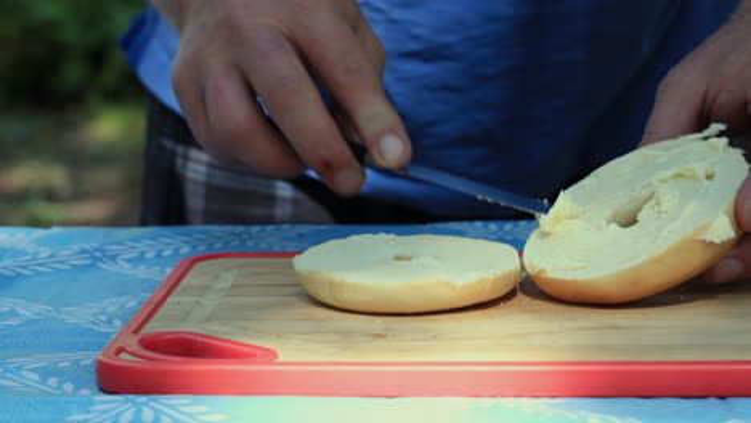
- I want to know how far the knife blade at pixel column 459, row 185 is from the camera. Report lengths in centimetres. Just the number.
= 69
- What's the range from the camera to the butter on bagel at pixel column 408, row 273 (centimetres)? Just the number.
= 61
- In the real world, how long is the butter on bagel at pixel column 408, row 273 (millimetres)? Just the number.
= 100
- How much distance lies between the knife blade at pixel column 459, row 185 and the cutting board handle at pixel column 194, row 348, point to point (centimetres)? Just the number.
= 17
